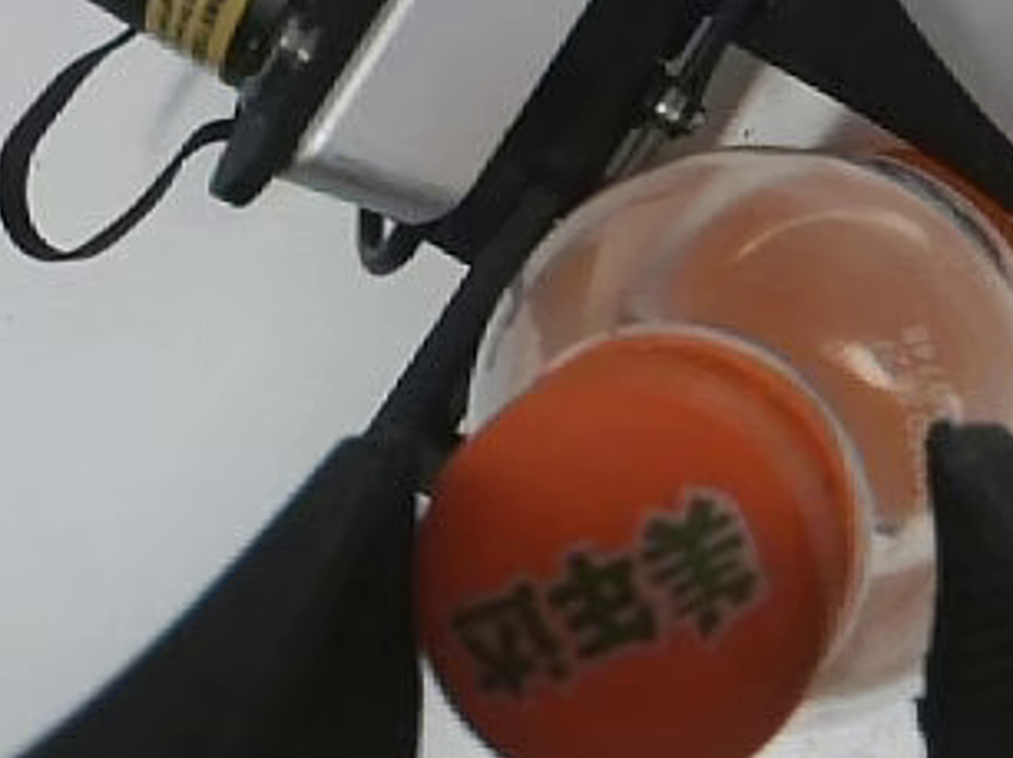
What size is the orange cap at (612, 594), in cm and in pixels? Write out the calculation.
Actual size ≈ 3.1 cm
Opposite edges: (464, 717), (827, 418)
Apparent size = √((827 - 464)² + (717 - 418)²) = 470 px
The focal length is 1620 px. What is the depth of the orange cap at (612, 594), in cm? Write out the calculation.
Distance = focal length × actual size / apparent size = 1620 × 3.1 / 470 = 10.7 cm
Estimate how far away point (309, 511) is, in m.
0.103
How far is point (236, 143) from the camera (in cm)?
21.9
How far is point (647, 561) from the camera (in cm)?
10.4
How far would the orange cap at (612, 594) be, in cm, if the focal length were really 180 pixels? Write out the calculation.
Distance = focal length × actual size / apparent size = 180 × 3.1 / 470 = 1.2 cm
